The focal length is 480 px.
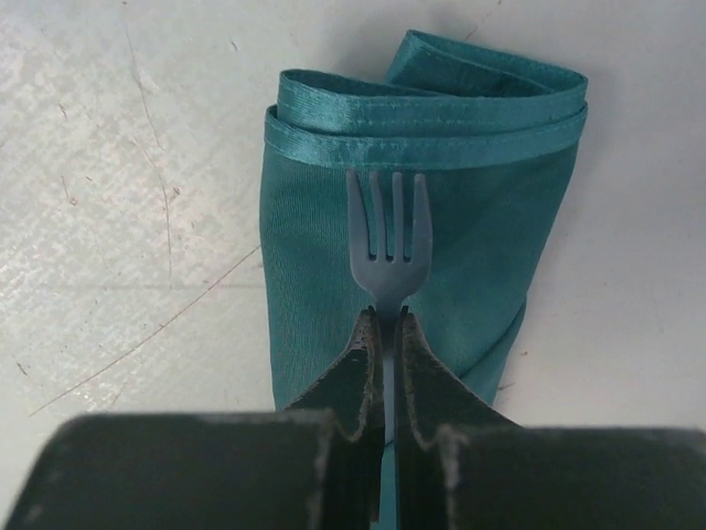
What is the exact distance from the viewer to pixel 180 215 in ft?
0.58

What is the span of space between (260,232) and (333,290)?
3.1cm

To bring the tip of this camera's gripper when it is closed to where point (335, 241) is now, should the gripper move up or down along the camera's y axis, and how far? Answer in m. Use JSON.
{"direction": "up", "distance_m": 0.025}

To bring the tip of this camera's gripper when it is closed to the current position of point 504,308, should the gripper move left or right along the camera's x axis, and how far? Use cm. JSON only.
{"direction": "right", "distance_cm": 4.5}

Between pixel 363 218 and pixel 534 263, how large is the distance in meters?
0.07

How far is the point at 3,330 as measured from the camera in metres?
0.20

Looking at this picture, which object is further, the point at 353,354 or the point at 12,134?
the point at 12,134

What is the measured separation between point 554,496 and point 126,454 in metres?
0.03

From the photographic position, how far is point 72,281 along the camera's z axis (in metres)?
0.19

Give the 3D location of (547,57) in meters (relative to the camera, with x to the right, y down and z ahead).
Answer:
(0.061, -0.065, 0.143)

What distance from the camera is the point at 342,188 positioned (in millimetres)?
144

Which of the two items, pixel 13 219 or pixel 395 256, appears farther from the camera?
pixel 13 219

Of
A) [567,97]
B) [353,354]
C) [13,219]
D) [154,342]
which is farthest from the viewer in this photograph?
[154,342]

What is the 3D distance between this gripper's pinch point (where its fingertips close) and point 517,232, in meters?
0.05

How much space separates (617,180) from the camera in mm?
158

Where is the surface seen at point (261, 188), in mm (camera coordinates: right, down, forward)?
(-29, -24, 155)

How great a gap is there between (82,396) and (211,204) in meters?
0.11

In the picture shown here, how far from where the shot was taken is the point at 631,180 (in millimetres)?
158

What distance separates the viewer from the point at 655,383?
197 mm

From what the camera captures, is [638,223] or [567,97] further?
[638,223]

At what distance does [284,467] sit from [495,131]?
116mm

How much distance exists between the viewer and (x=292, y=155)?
5.20 inches

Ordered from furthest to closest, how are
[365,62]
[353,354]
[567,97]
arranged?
[365,62] > [567,97] > [353,354]

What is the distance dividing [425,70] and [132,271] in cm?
13.0

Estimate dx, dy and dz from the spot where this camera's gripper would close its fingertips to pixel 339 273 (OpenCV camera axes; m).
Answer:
(-0.016, -0.014, 0.012)

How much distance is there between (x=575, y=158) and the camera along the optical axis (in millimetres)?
149

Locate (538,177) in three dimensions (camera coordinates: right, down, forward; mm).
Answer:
(60, -28, 148)
